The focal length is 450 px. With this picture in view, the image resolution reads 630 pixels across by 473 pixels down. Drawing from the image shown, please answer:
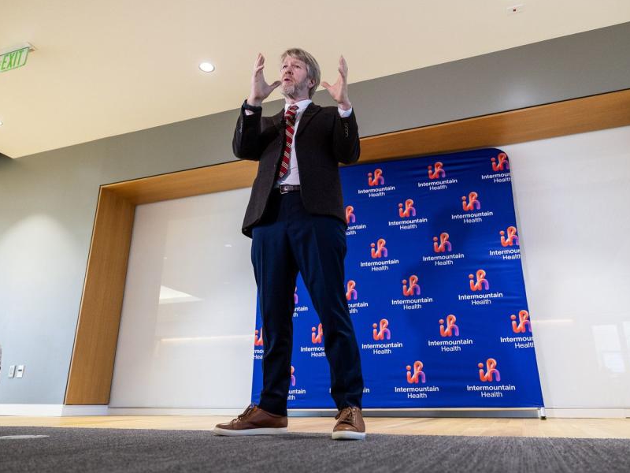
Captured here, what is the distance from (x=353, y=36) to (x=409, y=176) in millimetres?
1091

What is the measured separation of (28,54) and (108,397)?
2807 millimetres

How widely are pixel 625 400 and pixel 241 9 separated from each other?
3.43 m

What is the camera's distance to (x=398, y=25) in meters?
3.03

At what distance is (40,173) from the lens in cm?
473

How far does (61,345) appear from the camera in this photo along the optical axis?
3909 millimetres

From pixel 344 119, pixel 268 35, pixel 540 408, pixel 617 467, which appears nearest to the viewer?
pixel 617 467

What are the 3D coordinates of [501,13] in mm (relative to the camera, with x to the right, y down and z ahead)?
(1218, -1459, 2897)

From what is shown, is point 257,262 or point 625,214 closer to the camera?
point 257,262

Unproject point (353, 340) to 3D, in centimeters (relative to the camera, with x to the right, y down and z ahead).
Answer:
(13, 34, 148)

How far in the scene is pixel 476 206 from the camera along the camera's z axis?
10.5 ft

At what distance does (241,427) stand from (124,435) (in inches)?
13.6

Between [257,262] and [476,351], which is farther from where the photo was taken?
[476,351]

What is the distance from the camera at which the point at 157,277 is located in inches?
167

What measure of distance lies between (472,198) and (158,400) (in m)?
3.01

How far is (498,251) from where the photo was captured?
3.04 metres

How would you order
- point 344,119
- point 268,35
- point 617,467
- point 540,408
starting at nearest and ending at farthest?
point 617,467, point 344,119, point 540,408, point 268,35

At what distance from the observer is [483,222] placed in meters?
3.15

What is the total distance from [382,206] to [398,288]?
0.66 meters

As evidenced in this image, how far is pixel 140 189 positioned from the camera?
14.1ft

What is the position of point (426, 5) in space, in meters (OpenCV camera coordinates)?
(0.71, -1.48, 2.86)

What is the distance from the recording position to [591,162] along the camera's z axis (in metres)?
3.12

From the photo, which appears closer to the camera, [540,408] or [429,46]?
[540,408]
